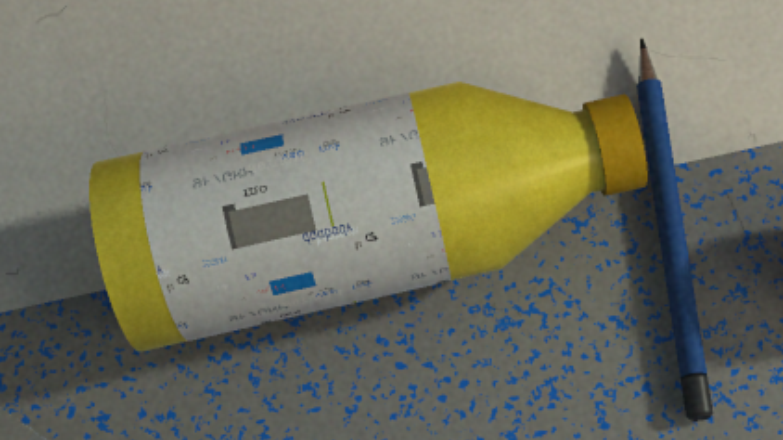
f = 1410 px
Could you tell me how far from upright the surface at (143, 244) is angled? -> About 70 degrees.
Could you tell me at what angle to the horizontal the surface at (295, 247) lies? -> About 41 degrees.
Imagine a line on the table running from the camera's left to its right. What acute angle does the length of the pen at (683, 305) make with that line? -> About 86 degrees.
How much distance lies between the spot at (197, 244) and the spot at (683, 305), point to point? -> About 15 cm.
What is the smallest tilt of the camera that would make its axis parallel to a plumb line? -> About 23 degrees.
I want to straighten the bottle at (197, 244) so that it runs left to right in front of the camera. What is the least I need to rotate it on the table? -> About 11 degrees.
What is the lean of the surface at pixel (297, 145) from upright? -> About 71 degrees.
